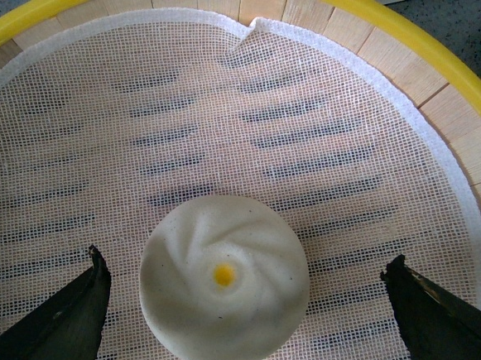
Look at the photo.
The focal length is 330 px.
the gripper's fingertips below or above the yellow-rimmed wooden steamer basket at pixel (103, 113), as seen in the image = below
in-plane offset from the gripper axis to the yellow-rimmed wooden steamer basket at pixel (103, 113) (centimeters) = left: 5.5, then up: 3.4
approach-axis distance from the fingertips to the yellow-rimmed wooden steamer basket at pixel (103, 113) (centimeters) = 5.9
